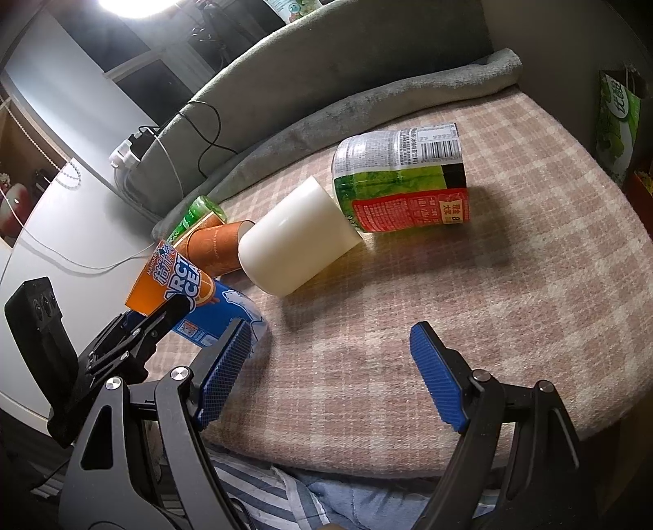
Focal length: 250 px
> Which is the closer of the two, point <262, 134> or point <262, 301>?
point <262, 301>
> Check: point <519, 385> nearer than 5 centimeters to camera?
nope
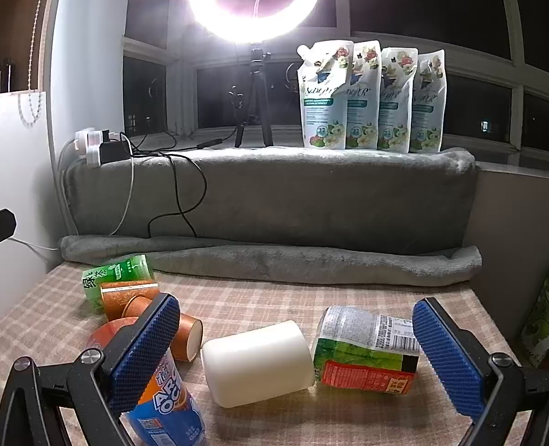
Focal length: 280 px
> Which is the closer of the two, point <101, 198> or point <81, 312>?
point <81, 312>
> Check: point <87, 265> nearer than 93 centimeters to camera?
yep
